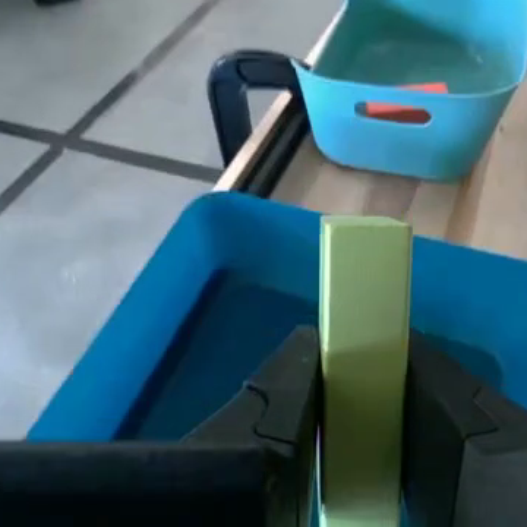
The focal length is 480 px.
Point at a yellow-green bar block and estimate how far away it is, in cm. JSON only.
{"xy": [363, 316], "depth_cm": 8.0}
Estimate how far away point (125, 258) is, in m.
1.449
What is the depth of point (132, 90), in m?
2.039
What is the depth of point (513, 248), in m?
0.301
